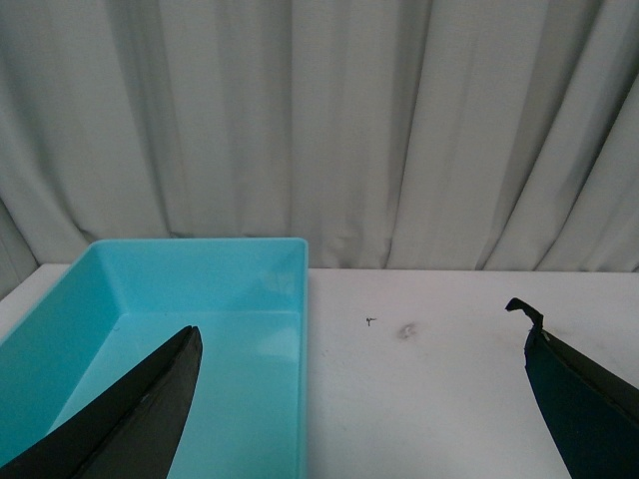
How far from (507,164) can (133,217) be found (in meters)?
0.477

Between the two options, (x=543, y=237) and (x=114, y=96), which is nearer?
(x=114, y=96)

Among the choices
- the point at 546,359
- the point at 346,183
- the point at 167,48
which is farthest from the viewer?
the point at 346,183

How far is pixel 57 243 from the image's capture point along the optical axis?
1.827 feet

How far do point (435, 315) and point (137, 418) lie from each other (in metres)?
0.466

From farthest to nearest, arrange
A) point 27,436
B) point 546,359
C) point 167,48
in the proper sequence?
point 167,48
point 27,436
point 546,359

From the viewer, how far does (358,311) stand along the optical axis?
0.502 meters

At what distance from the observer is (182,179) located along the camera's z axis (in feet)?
1.627

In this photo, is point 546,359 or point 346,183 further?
point 346,183

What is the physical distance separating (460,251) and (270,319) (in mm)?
280

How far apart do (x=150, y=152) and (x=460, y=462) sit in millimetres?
457

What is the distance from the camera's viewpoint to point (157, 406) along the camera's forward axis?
0.255ft

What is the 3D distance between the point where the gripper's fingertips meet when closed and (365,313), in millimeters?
405

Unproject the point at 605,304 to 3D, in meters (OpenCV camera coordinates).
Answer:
(0.377, 0.078, 0.519)

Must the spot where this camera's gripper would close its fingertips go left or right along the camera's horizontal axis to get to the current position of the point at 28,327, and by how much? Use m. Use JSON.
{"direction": "left", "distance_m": 0.263}

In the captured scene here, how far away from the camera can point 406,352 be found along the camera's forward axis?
0.444m

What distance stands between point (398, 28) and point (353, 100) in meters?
0.082

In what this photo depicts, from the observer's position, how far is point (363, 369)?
0.422 metres

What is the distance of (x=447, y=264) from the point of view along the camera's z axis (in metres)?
0.575

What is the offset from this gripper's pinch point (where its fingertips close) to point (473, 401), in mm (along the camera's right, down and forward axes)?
(144, 133, 289)

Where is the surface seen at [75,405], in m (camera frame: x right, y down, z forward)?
(-0.235, 0.155, 0.381)

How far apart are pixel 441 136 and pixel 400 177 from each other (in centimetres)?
7.0

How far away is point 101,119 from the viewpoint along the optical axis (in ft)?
1.439

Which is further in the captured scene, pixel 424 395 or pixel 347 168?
pixel 347 168

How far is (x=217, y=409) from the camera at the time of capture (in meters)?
0.375

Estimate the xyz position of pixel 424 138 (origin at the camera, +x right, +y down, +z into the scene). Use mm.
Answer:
(119, -121, 448)

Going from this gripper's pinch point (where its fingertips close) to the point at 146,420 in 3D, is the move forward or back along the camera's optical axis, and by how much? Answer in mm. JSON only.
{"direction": "back", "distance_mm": 28}
